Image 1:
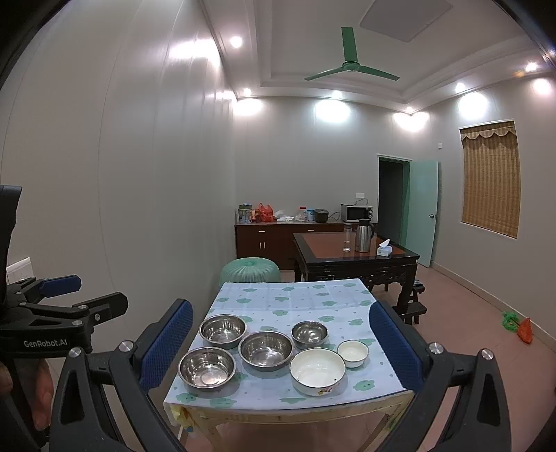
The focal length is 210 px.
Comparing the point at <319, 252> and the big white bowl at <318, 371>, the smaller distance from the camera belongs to the big white bowl at <318, 371>.
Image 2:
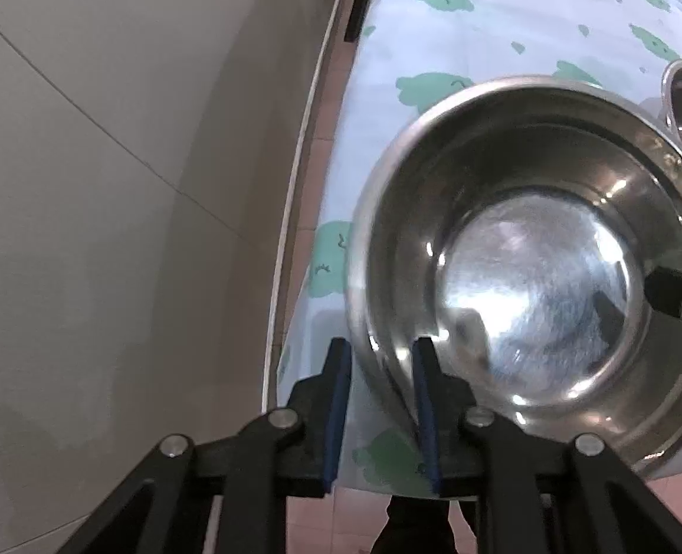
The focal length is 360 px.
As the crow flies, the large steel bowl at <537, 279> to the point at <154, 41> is 44.1 cm.
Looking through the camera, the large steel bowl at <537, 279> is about 15.8 cm away.
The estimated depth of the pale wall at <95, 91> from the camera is 25.2 cm.
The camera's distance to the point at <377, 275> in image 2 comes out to 13.2 cm.
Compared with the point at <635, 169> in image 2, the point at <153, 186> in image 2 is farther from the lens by 25.6 cm.
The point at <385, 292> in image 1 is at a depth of 254.9 cm.
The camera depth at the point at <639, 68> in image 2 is 19.7 cm.
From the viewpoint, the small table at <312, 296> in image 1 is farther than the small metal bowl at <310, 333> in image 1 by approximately 33.2 cm.
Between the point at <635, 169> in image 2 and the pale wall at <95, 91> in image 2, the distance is 42.2 cm.
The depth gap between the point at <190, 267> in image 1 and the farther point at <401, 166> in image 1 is 251.0 cm.
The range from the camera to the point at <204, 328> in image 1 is 70.5 cm.
